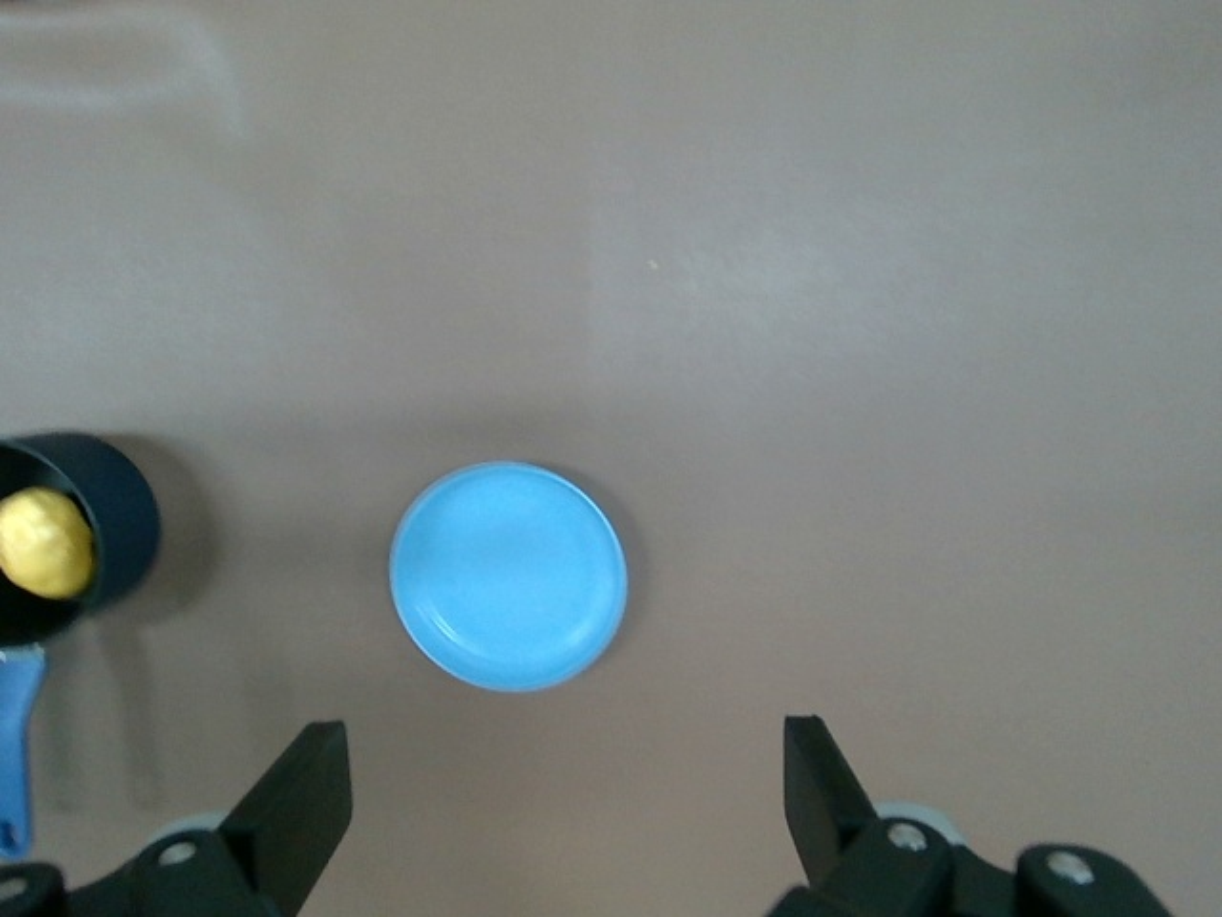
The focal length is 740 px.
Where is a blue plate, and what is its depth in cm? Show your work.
Pixel: (506, 558)
Edge pixels: (392, 576), (625, 576)
Size in pixels = 625 - 392 = 233 px
Real size ≈ 19.7 cm
Depth = focal length × real size / size in pixels = 740 × 19.7 / 233 = 62.6 cm
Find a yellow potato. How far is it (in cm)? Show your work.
Pixel: (44, 530)
Edge pixels: (47, 490), (47, 597)
Size in pixels = 597 - 490 = 107 px
Real size ≈ 8.9 cm
Depth = focal length × real size / size in pixels = 740 × 8.9 / 107 = 61.6 cm
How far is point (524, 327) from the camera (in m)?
0.61
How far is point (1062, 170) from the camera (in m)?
0.58
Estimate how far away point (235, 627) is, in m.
0.66
